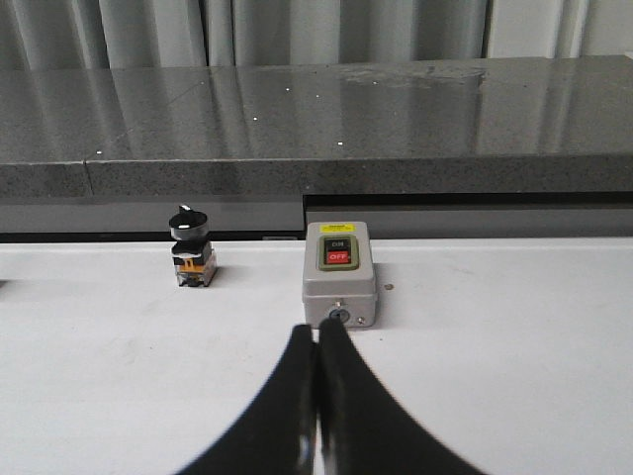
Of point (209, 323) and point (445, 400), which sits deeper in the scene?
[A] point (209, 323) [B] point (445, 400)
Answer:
A
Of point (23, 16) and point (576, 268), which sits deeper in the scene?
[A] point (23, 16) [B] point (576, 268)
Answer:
A
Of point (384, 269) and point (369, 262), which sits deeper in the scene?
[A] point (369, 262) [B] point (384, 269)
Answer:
B
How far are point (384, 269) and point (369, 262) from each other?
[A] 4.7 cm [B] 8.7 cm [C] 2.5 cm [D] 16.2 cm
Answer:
B
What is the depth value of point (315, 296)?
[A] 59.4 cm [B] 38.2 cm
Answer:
B
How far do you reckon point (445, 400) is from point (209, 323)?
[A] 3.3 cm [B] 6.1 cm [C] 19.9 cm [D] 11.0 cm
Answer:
C
